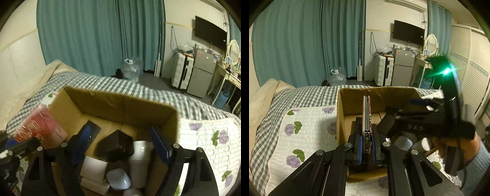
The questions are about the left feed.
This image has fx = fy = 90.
Operator: Compare the depth of the spot at pixel 146,69 and the dark charger block at 116,147; which is closer to the camera?
Robot: The dark charger block at 116,147, by the look of it.
Operator: At what distance from the camera does the cardboard box at 120,105 appear (millimeters)?
Robot: Its depth is about 160 mm.
Operator: From where the camera sits, does the spot at pixel 117,88 lie nearer than the spot at pixel 86,99?
Robot: no
Operator: Relative to the camera, is the spot at pixel 151,57 nearer than the spot at pixel 190,46?
Robot: no
